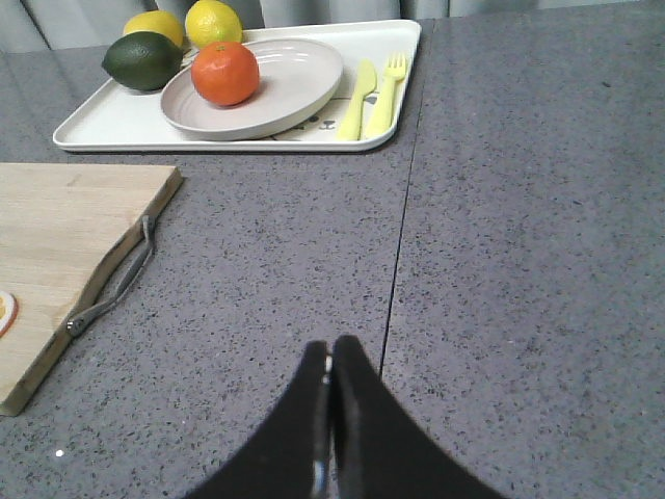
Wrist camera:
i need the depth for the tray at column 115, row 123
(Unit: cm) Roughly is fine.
About 58 cm from the camera.

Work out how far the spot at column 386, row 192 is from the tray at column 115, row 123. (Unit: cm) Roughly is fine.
approx 34 cm

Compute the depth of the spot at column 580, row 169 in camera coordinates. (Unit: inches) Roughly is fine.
16 in from the camera.

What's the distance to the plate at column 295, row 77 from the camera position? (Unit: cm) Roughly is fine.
Roughly 59 cm.

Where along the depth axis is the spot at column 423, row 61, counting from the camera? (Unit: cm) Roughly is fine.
I'd say 58 cm.

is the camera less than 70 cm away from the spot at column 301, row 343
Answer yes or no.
yes

